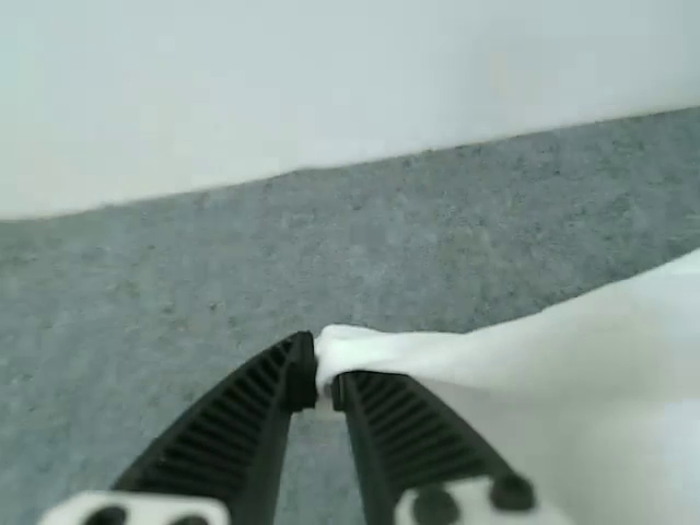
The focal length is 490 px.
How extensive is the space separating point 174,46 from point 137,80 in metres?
0.043

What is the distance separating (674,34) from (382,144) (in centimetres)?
22.0

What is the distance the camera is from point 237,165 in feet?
1.401

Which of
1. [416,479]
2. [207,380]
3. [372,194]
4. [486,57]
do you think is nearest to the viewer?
[416,479]

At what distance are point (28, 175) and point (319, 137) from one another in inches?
10.24

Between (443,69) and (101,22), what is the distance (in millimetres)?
240

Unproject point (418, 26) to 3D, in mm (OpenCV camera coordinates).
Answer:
(48, -163, 340)

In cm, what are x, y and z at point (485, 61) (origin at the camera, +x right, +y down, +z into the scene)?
(9.9, -14.7, 35.9)

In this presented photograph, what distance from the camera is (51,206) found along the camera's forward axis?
0.461 m

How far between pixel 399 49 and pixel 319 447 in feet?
0.890

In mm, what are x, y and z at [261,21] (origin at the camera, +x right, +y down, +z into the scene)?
(-59, -165, 336)

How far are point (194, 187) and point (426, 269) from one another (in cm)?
23.0

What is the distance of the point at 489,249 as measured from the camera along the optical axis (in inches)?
13.32

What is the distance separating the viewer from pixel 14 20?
0.332 metres

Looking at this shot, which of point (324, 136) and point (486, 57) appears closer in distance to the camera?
point (486, 57)

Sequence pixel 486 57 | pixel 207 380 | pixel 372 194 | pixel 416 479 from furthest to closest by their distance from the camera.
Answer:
pixel 372 194 > pixel 486 57 > pixel 207 380 > pixel 416 479

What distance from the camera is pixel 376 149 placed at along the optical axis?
413 millimetres

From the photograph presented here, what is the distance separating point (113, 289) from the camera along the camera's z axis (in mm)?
389

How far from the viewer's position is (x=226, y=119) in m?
0.394

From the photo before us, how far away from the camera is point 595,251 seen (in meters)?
0.321

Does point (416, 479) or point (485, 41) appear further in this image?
point (485, 41)

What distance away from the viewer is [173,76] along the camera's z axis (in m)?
0.366
